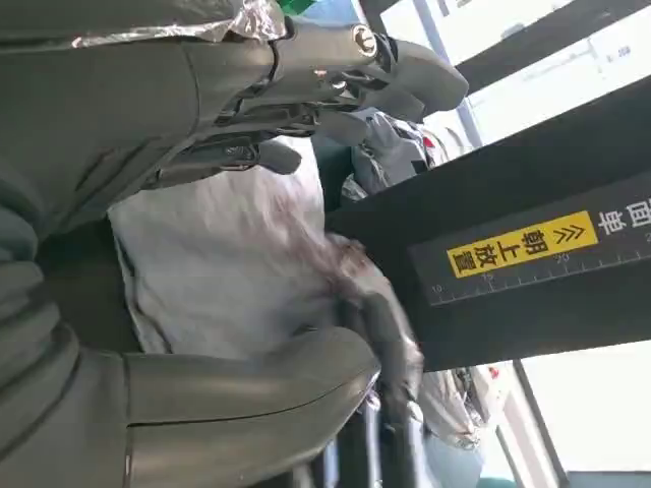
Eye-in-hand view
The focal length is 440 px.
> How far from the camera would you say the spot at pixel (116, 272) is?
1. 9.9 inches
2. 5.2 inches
1
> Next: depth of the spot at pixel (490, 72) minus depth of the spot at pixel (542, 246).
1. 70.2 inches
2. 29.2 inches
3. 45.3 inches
1
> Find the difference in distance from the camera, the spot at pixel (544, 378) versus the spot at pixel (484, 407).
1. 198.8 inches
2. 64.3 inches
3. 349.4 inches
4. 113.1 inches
2
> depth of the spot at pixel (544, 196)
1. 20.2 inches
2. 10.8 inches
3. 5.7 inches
2
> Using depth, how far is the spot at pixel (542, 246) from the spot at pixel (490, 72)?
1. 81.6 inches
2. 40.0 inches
1
